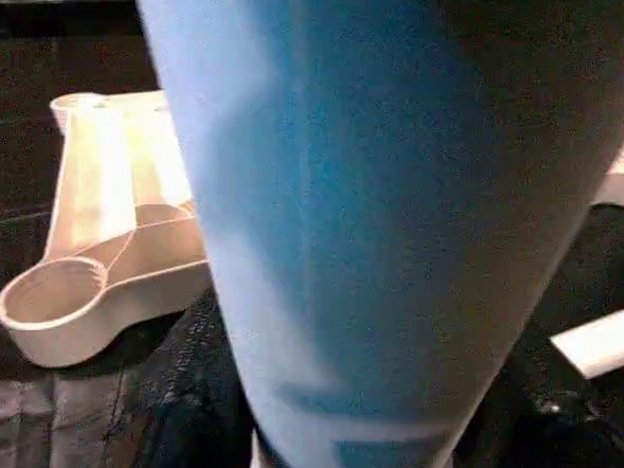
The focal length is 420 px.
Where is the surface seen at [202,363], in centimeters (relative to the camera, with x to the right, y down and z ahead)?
(-1.8, 2.2, 7.0)

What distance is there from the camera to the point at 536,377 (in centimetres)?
6.7

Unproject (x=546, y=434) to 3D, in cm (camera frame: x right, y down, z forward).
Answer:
(3.5, 3.0, 6.1)

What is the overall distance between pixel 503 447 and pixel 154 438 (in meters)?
0.055

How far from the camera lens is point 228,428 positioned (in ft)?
0.228

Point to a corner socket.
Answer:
[43, 293]

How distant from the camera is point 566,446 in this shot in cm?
6.0

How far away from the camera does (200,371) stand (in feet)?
0.225

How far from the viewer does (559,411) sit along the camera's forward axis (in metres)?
0.062

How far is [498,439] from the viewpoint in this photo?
7.0 cm

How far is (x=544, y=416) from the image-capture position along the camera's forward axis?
6.2 centimetres

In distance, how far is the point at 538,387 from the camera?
2.57 inches
